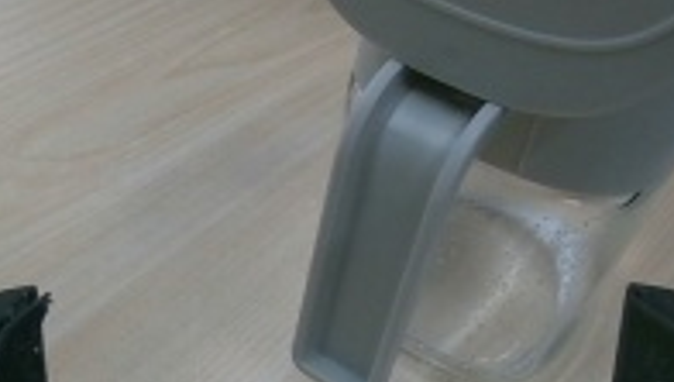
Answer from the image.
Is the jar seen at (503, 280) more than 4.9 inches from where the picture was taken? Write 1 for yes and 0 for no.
1
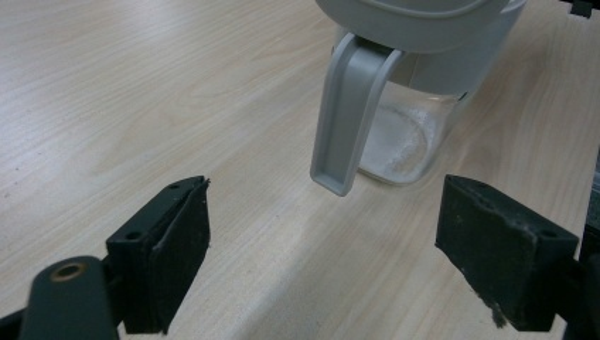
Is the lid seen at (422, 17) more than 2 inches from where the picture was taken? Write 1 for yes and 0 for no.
1
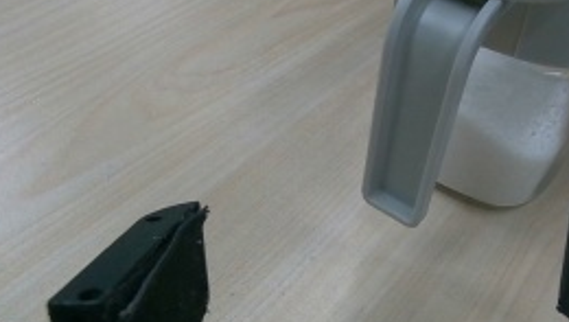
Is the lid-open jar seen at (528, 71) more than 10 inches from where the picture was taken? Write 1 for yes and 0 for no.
0
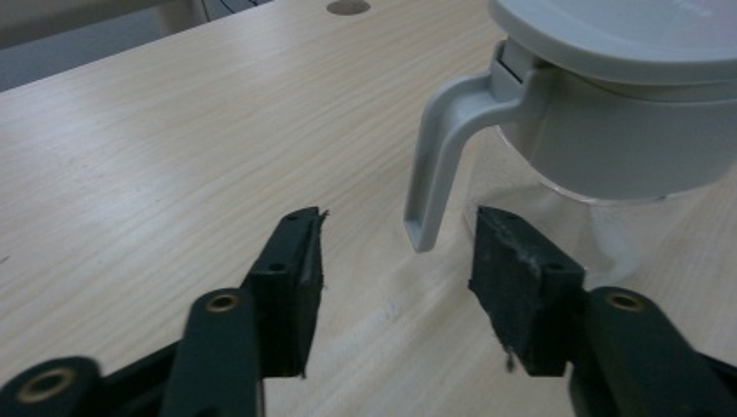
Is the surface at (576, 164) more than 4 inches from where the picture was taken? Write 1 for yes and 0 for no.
1
